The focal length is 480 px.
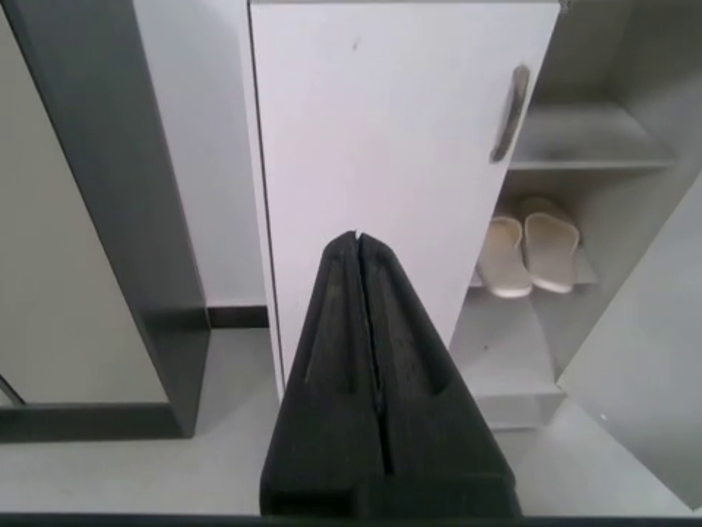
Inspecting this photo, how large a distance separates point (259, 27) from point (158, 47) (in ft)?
1.15

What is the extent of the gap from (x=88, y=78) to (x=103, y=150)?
0.08 meters

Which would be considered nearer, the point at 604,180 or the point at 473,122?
the point at 473,122

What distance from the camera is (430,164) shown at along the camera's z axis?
49.1 cm

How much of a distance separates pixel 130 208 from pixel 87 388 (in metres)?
0.33

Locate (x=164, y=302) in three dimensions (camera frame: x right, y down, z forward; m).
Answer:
(-0.297, 0.061, 0.738)

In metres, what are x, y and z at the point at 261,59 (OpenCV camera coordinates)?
(-0.077, -0.173, 0.402)

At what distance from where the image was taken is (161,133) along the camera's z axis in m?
0.73

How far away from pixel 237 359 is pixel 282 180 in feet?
2.00

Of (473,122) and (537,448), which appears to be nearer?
(473,122)

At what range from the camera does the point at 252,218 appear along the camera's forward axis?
872 millimetres

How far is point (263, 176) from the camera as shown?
48.3 centimetres

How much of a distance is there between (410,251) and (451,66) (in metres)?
0.22

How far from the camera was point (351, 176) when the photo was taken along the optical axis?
49.3 centimetres

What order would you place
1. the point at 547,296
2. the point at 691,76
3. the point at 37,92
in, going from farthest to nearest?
the point at 547,296 → the point at 691,76 → the point at 37,92

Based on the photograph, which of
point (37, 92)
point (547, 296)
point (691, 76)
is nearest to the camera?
point (37, 92)

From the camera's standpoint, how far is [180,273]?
827mm

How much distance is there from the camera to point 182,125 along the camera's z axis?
0.73 meters

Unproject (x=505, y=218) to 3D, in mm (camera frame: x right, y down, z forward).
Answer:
(238, -69, 766)

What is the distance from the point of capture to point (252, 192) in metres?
0.83

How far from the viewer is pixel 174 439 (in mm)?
874

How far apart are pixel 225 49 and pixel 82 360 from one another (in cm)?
49.8
